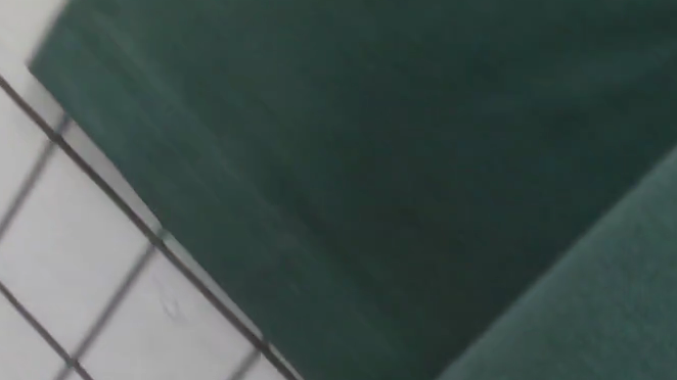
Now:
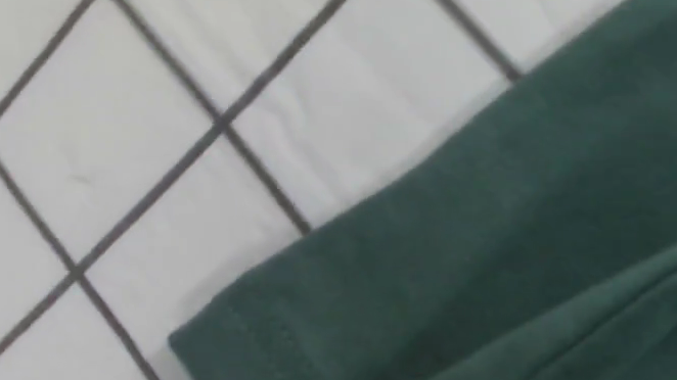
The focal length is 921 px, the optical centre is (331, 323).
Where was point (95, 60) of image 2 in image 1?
out of view
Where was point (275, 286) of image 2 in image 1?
[92, 4]
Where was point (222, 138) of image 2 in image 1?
out of view
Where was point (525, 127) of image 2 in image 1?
out of view
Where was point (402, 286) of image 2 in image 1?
out of view
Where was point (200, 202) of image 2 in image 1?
out of view
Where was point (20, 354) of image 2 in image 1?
out of view
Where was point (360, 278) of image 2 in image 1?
out of view
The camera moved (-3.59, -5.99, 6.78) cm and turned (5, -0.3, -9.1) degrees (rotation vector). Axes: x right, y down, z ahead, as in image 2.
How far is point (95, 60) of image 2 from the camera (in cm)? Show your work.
In image 1: out of view, so can't triangulate
Depth by eye ≈ 18.4 cm
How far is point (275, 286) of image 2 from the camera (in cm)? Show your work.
In image 1: (92, 4)
Lens distortion: small
Without the rotation = (92, 4) rotated by (-5, 0.3, 9.1) degrees = (149, 60)
Parallax in y = 60 − 286 = -226 px
Pixels from centre = 60 − 323 = -263 px
Depth = (focal length × move down − pixels from centre × move ahead) ÷ parallax = (921 × (-5.99) − (-263) × 6.78) ÷ (-226) = (-5516.79 − (-1783.14)) ÷ (-226) = -3733.65 ÷ (-226) = 16.5 cm
